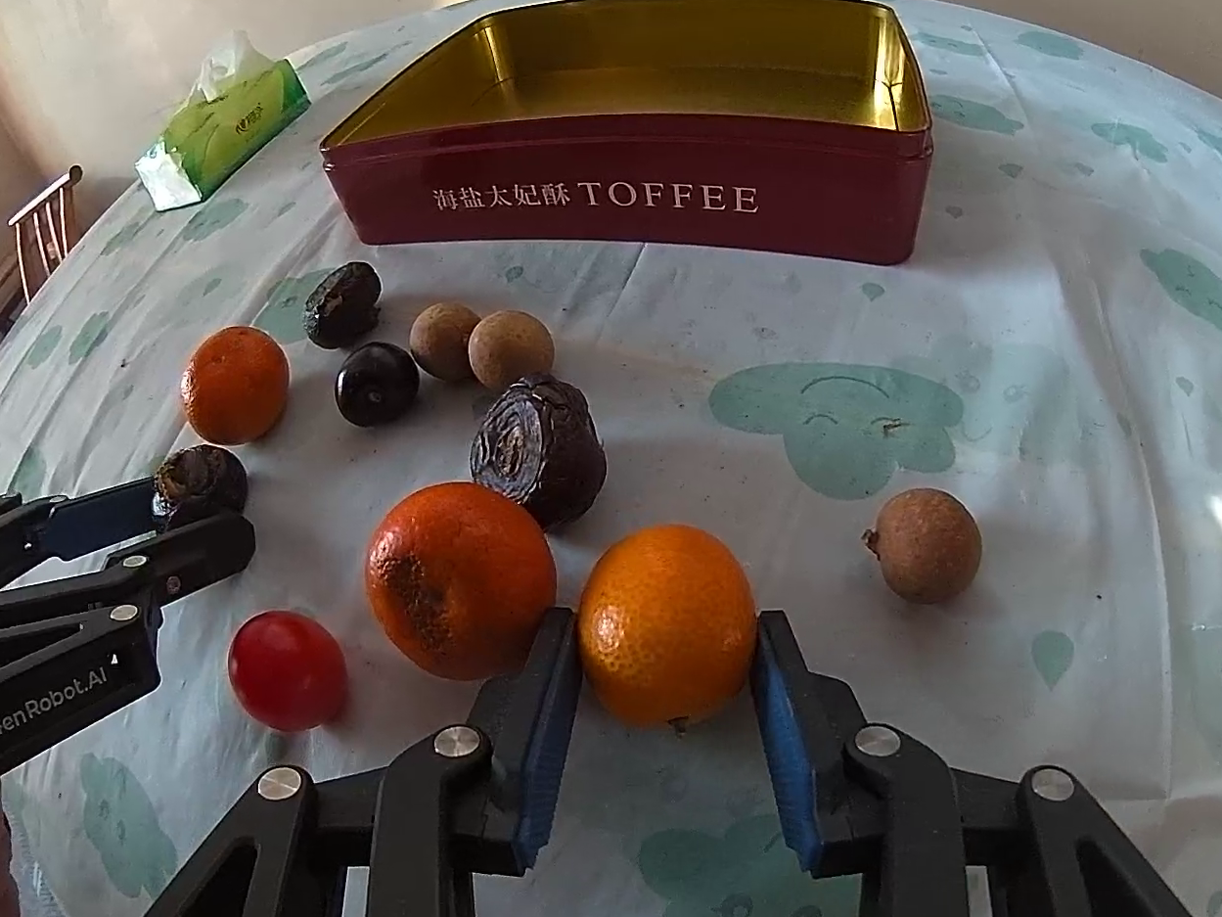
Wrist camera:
(1) How far is the small orange at [664, 623] from where the picture was taken? A rough figure will do. Spell it out.
Solution: Four inches.
(2) Does a 0.8 inches opening suffice to grasp the small orange at [664, 623] across its width? Answer yes or no.
Solution: No.
